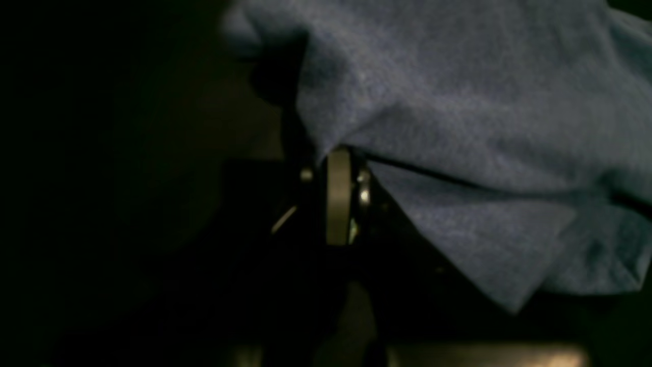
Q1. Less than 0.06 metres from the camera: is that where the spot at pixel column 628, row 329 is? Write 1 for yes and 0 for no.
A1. 0

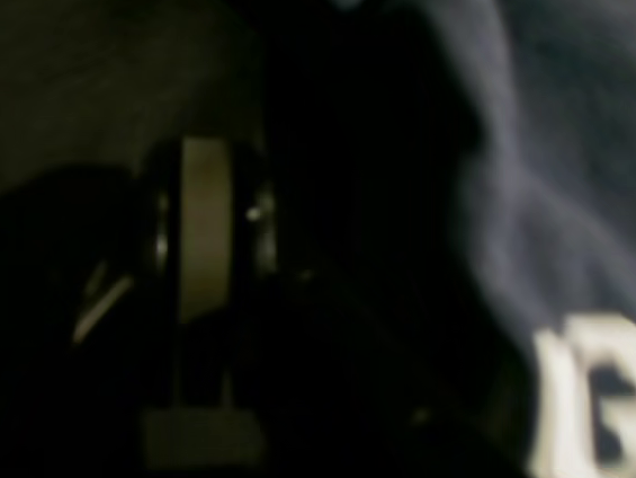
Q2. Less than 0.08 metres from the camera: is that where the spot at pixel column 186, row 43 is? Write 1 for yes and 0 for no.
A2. 0

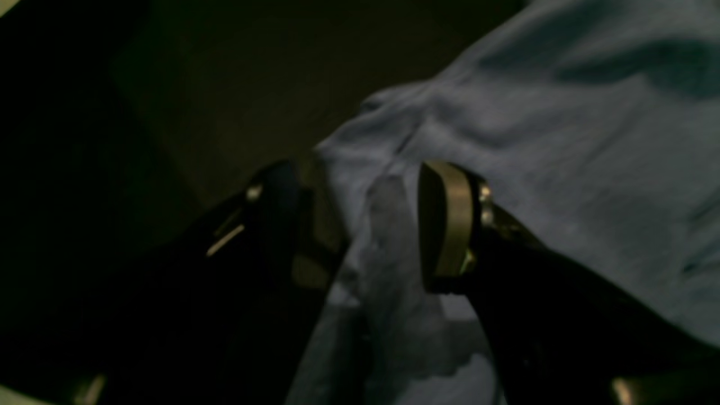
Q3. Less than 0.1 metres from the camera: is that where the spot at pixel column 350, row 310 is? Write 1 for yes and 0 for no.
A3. 0

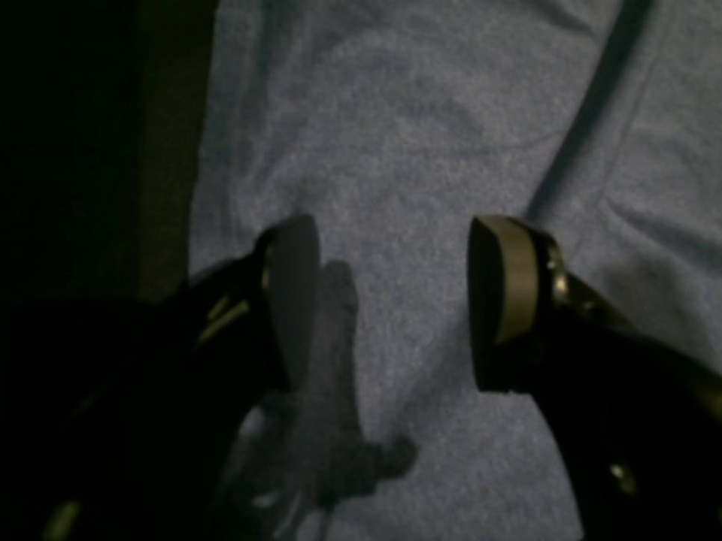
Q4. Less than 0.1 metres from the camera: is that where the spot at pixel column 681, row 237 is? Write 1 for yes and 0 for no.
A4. 0

